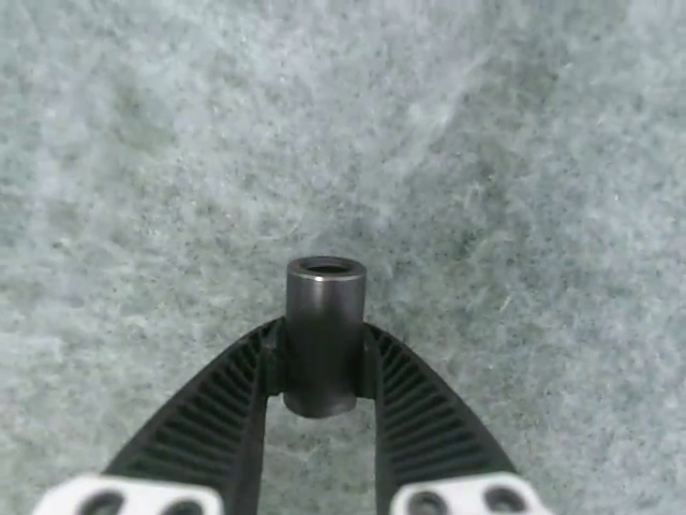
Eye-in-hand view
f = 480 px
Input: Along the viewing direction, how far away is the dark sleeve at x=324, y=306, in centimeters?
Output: 11.1 centimeters.
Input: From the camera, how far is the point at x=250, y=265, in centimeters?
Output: 13.3 centimeters.
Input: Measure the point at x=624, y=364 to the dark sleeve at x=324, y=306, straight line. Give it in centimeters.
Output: 9.9 centimeters.
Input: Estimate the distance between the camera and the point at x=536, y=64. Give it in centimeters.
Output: 13.9 centimeters.
